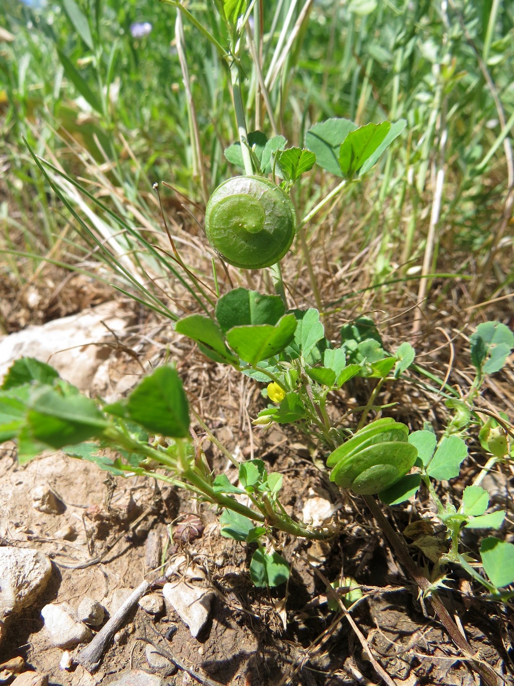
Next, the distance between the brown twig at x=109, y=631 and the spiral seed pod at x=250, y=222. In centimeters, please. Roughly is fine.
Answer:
7 centimeters
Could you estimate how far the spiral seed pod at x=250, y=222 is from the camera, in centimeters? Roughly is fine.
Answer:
10 centimeters
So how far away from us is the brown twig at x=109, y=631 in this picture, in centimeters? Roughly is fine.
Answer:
11 centimeters
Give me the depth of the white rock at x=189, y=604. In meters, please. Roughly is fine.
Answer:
0.11 meters
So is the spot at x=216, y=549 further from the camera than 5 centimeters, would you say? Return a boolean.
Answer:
True
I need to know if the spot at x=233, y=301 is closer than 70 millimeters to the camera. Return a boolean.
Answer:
False
